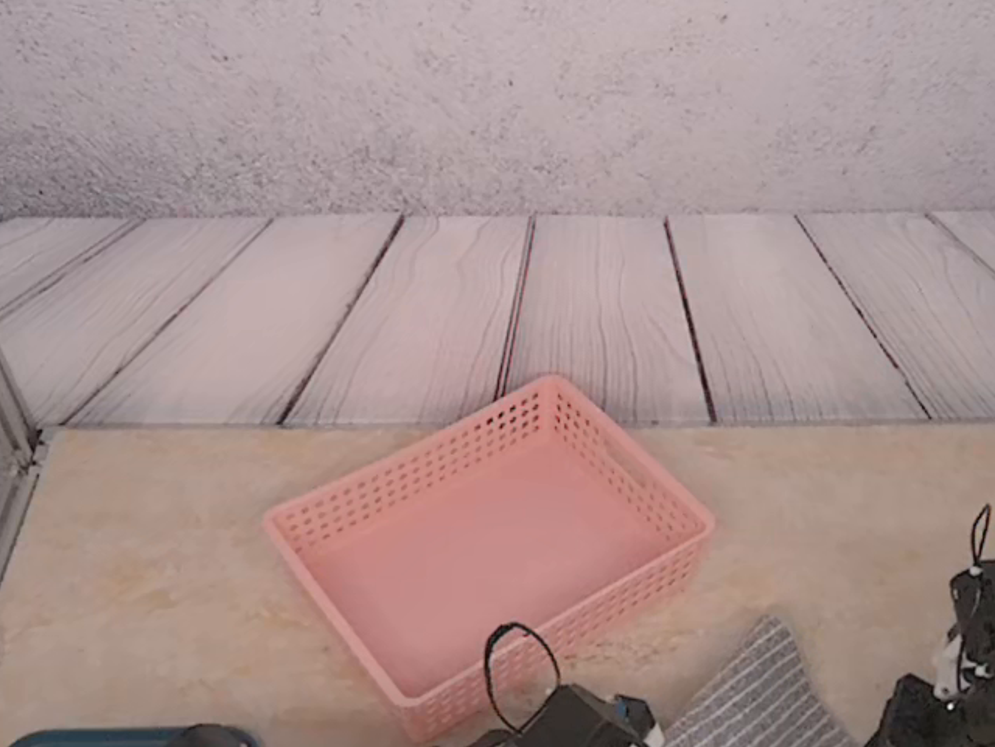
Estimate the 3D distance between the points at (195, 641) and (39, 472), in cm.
29.2
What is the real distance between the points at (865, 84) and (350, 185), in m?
0.453
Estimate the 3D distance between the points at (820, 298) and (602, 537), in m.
0.316
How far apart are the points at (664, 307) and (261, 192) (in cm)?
39.8
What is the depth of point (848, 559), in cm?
113.5
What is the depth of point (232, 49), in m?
0.966
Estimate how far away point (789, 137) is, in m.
1.023
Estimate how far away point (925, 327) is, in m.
1.178
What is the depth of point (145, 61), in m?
0.969
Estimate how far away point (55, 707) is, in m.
1.030
